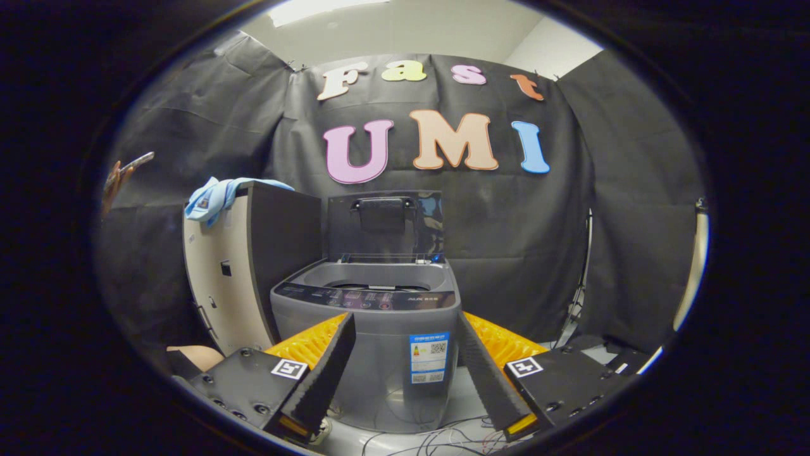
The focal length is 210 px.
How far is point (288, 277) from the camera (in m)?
0.399
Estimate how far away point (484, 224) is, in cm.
72.0
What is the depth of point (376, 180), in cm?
72.5
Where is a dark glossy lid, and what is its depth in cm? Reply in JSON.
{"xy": [383, 228], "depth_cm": 59.0}
